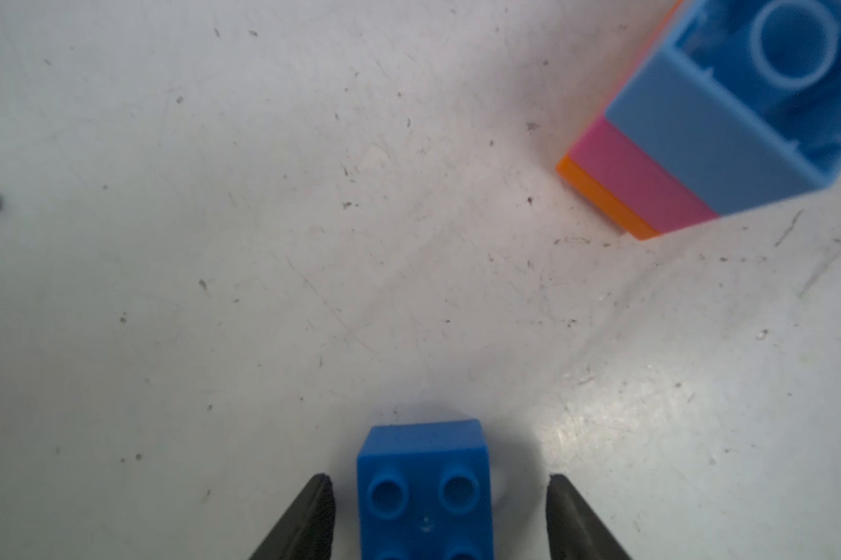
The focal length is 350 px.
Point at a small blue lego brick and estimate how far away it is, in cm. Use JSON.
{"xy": [423, 467], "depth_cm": 7.8}
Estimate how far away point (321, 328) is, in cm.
9.4
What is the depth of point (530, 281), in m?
0.096
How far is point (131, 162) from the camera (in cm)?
9.3
